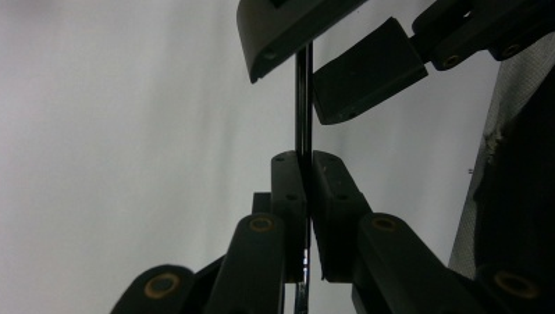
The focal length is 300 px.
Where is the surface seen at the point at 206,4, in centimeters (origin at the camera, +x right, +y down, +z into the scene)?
(-4.2, -9.0, 17.6)

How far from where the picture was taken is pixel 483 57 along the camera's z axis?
0.185 metres

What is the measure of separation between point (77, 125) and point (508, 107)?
27.1cm

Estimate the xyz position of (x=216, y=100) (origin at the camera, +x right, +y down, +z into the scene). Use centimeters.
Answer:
(-3.7, -3.4, 18.1)

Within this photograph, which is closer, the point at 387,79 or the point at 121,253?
the point at 387,79

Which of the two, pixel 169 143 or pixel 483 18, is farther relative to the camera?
pixel 169 143

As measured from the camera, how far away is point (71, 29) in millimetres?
174

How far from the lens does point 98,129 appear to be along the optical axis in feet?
0.589

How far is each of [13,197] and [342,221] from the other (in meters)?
0.208

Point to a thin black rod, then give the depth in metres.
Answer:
(303, 93), 0.097 metres

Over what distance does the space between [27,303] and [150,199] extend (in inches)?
3.97

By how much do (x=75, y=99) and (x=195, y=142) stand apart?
0.075 m

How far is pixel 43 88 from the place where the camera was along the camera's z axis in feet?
0.578

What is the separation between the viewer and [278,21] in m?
0.069

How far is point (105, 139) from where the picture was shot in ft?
0.591

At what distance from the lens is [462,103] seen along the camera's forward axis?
0.187 metres

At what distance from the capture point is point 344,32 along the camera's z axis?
18.1 centimetres
